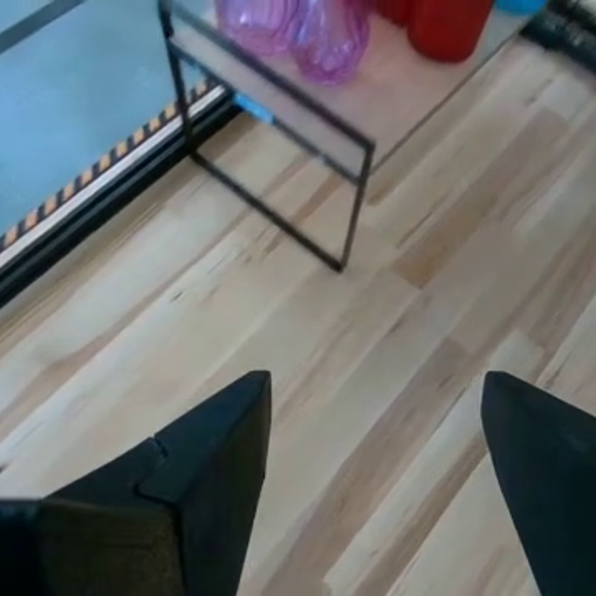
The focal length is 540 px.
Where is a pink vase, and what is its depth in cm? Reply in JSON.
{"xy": [330, 42], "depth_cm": 38.3}
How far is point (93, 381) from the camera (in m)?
0.46
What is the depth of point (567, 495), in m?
0.08
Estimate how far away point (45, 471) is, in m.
0.43
